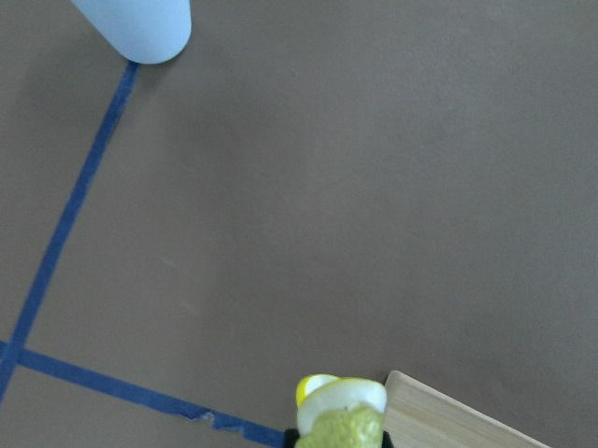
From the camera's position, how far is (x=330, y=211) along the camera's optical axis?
290 mm

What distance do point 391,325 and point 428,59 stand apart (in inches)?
7.54

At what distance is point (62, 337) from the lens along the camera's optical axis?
0.875ft

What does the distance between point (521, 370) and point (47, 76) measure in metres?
0.37

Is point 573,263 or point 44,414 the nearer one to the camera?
point 44,414

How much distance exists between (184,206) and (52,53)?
14.6cm

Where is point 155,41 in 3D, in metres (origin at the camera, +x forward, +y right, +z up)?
(0.276, -0.092, 0.116)

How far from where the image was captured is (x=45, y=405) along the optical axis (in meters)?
0.26

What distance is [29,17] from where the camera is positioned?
0.31m

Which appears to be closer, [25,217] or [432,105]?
[25,217]

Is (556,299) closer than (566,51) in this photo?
Yes

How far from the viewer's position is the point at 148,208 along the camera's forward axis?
0.28 metres

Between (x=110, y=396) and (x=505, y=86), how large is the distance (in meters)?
0.34

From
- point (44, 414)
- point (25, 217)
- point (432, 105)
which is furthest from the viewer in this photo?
point (432, 105)

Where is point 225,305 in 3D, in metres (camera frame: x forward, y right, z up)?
(0.275, -0.047, -0.053)

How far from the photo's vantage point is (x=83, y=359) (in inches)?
10.43

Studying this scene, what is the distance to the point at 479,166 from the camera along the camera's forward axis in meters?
0.30

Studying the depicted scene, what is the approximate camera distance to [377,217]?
29.0 centimetres

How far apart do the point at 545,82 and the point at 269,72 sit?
7.90 inches

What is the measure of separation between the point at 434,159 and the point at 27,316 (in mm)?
284

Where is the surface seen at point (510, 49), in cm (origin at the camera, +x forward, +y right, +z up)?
(31.8, 15.5, 12.8)

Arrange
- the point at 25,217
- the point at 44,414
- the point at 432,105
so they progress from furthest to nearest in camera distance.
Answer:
the point at 432,105 > the point at 25,217 > the point at 44,414

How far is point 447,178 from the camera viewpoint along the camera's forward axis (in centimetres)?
29.7
